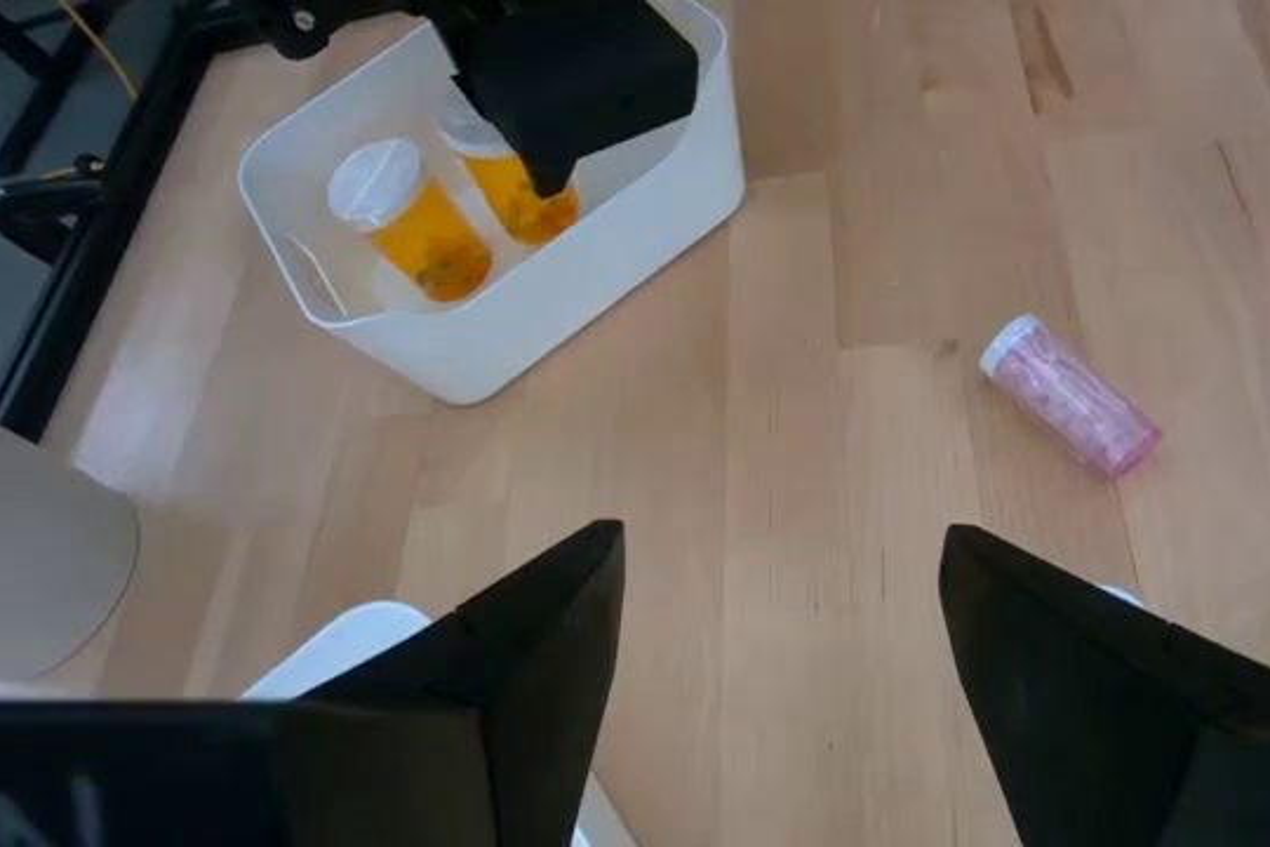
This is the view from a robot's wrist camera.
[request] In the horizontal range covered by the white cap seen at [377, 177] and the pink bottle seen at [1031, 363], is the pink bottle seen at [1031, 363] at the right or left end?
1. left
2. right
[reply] 2.
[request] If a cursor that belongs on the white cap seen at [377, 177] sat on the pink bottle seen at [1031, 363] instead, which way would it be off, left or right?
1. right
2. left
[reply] 1.
